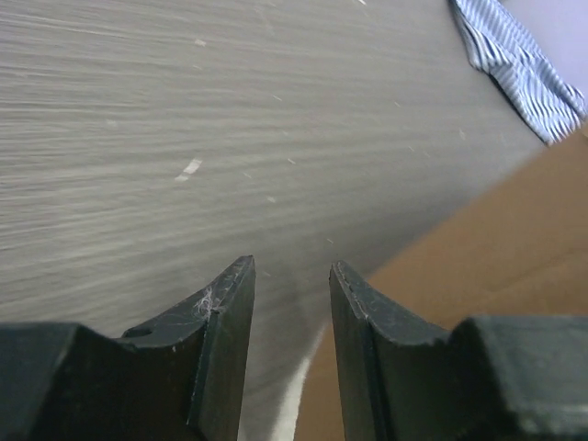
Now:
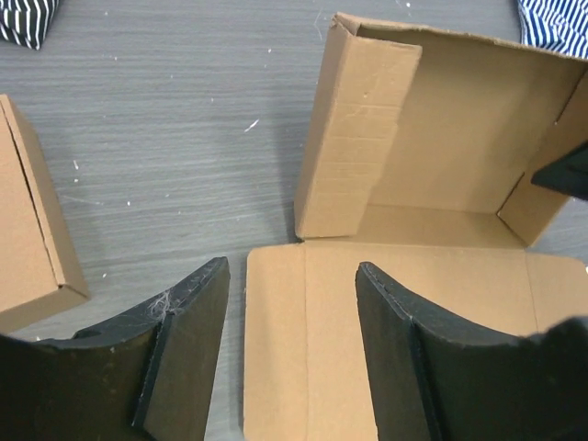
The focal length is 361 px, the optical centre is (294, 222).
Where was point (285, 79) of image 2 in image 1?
[230, 91]
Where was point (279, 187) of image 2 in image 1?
hidden
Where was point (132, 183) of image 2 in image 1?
out of view
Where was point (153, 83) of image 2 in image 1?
out of view
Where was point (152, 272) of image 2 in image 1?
out of view
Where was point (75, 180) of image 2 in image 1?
out of view
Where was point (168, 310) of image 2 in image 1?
on the gripper
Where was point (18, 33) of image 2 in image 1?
out of view
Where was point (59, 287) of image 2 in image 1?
out of view
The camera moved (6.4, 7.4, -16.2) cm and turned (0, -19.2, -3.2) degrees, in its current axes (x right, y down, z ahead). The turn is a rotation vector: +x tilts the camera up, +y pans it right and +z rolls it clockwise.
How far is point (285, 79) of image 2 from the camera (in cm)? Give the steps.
Same point in image 1: (230, 91)
Lens distortion: small
Without the rotation = (230, 91) rotated by (0, 19.2, 3.2) degrees = (360, 91)
Parallax in x = 360 - 285 = 75 px
Pixels from centre = 360 - 294 = 66 px
Depth = (focal length * move right - pixels from centre * move ahead) / parallax = (361 * 6.4 - 66 * (-16.2)) / 75 = (2310.4 - (-1069.2)) / 75 = 3379.6 / 75 = 45.1 cm
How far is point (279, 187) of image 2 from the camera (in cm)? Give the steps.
Same point in image 1: hidden, so can't triangulate
Depth by eye ~ 38.9 cm
